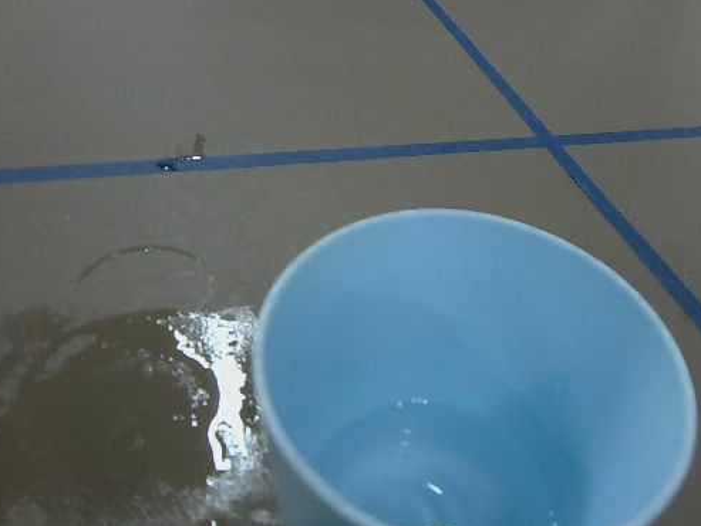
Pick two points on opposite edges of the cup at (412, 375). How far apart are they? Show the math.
True size ≈ 7.6 cm
Edge pixels: (253, 375), (688, 375)
Size in the image = 688 - 253 = 435 px
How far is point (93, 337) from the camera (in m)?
0.206
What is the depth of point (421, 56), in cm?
41.1
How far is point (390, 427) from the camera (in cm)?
17.3
